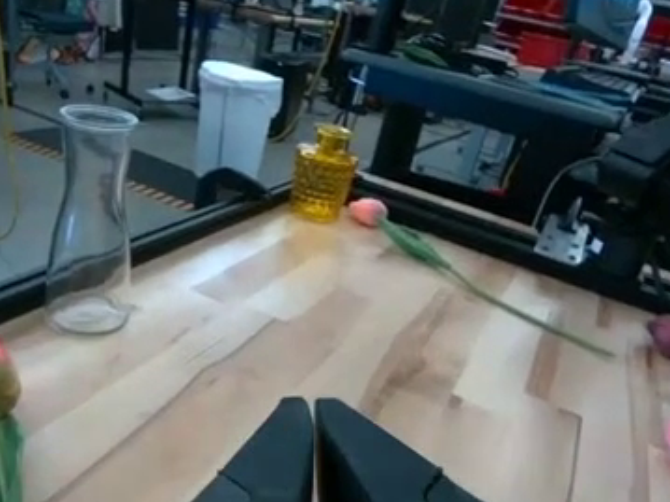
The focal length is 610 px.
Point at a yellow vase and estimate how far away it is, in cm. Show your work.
Location: (325, 163)
Edges: (314, 218), (333, 125)
Apparent size = sqrt((333 - 314)^2 + (218 - 125)^2) = 95 px
Physical size: about 10.5 cm
Distance = focal length * physical size / apparent size = 610 * 10.5 / 95 = 67.4 cm
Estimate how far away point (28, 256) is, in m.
2.312
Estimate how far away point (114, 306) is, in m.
0.413
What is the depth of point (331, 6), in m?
4.912
